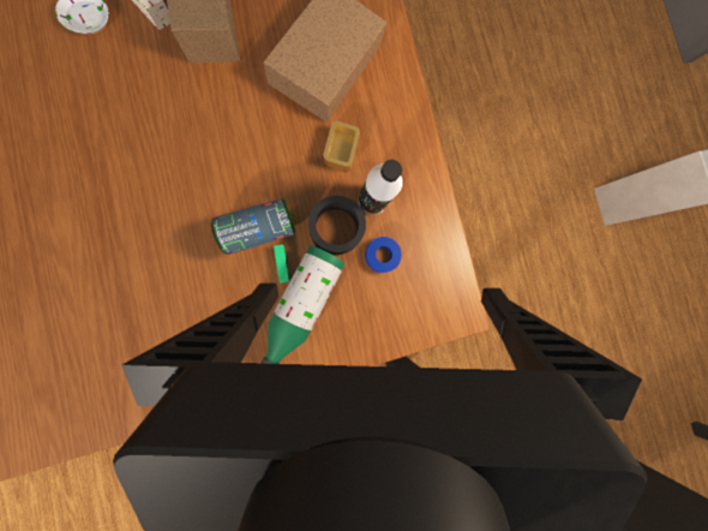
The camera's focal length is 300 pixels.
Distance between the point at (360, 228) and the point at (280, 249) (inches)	5.8 inches
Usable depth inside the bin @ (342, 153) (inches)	0.9 inches
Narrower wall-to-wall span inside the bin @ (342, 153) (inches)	1.6 inches
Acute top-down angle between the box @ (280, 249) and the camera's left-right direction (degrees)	80°
